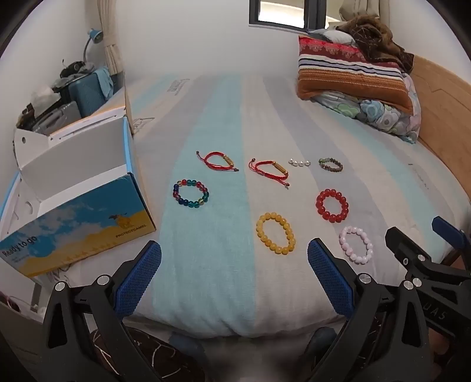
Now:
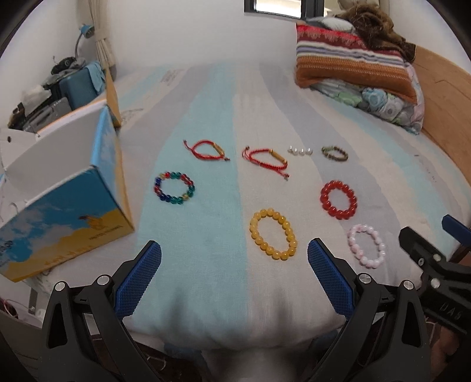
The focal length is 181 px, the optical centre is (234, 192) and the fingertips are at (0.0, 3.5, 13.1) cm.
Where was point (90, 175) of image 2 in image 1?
[125, 180]
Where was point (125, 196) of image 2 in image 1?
[147, 199]
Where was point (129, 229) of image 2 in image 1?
[152, 228]
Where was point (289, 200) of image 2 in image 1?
[289, 205]
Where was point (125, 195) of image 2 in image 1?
[147, 199]
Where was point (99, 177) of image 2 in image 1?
[133, 183]
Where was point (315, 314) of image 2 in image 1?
[312, 302]
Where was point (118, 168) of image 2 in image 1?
[139, 174]
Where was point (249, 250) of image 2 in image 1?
[256, 247]
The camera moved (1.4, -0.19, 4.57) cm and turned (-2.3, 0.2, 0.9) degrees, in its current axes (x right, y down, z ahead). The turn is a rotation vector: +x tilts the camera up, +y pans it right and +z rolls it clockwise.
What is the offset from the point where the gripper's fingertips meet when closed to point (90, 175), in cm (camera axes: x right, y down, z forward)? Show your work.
In image 1: (125, 180)
Lens distortion: too large to triangulate
Depth ≈ 13.6 cm
Right of the camera ≈ -14.1 cm
Down from the camera ≈ -1.7 cm
Offset = (right, down, depth) − fingertips = (-14.1, -1.7, 13.6) − (0.0, 3.5, 13.1) = (-14.1, -5.2, 0.5) cm
Between the fingers? no
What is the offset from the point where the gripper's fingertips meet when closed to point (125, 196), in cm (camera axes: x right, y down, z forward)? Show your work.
In image 1: (147, 199)
Lens distortion: too large to triangulate
Depth ≈ 25.0 cm
Right of the camera ≈ -17.1 cm
Down from the camera ≈ 0.5 cm
Offset = (right, down, depth) − fingertips = (-17.1, 0.5, 25.0) − (0.0, 3.5, 13.1) = (-17.1, -3.0, 11.9) cm
Between the fingers? no
